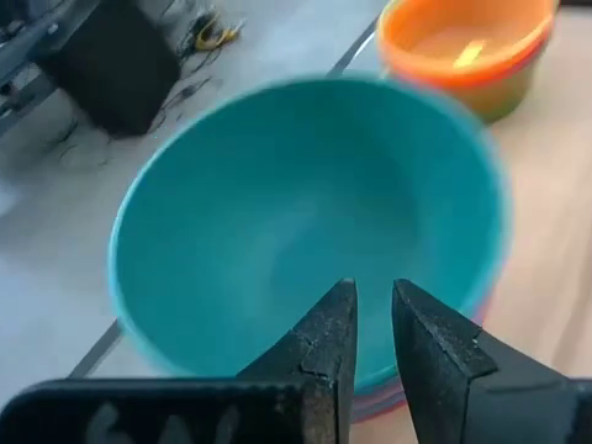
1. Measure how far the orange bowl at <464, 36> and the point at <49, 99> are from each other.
around 129.4 inches
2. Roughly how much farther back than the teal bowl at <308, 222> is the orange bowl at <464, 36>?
around 2.8 inches
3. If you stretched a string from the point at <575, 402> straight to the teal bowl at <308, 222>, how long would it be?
around 8.3 inches
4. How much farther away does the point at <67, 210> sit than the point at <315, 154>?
around 79.4 inches
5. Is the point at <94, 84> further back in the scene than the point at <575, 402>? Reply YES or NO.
YES
